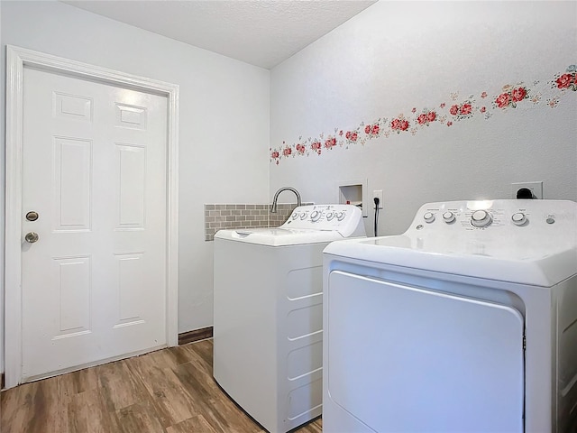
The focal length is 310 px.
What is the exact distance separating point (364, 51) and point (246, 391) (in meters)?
2.02

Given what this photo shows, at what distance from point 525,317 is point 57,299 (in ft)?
7.57

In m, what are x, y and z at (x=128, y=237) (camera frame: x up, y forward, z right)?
(-0.15, 2.15, -1.11)

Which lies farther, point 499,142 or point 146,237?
point 146,237

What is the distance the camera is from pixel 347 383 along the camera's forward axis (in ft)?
3.47

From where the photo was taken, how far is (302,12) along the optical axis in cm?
195

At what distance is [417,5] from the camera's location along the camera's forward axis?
5.36 ft

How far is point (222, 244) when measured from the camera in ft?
5.52

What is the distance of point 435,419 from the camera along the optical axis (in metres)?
0.82

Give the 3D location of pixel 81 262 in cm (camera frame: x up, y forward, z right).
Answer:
(-29, 199, -132)

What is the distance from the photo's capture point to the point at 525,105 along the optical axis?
4.23 feet

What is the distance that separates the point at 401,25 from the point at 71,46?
6.41ft

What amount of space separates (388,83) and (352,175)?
0.57 m

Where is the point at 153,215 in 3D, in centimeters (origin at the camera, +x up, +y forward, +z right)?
(1, 225, -98)

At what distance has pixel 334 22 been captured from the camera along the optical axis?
205 cm

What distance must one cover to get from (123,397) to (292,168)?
1.84 meters

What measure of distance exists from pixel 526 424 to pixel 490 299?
26cm

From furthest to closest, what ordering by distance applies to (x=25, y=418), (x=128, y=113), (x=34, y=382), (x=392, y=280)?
(x=128, y=113), (x=34, y=382), (x=25, y=418), (x=392, y=280)

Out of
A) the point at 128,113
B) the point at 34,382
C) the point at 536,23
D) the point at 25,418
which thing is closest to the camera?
the point at 536,23

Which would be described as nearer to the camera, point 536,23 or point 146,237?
point 536,23

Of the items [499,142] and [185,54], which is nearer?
[499,142]

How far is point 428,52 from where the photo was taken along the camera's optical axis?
1.60m

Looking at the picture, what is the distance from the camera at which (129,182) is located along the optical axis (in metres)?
2.15
